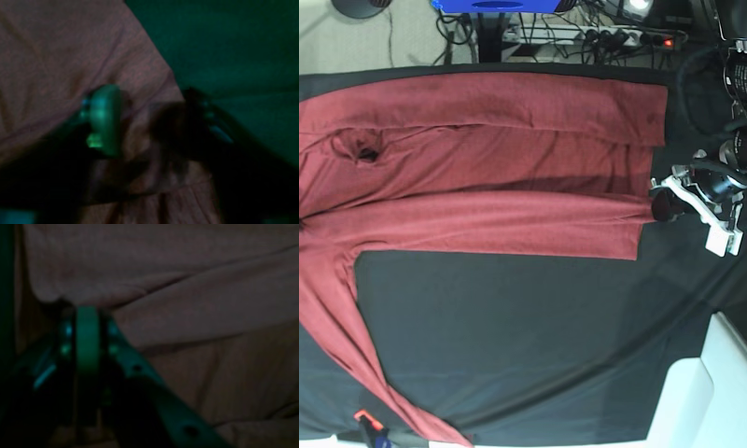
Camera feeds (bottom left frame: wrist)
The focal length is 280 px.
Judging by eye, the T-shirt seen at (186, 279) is 9.7 inches from the camera.
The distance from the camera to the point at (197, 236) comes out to 10.2 inches.
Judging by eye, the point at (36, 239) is 7.1 inches from the camera.
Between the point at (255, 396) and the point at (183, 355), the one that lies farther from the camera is the point at (255, 396).
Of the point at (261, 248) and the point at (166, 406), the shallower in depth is the point at (166, 406).
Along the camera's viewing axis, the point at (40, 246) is 7.1 inches out.
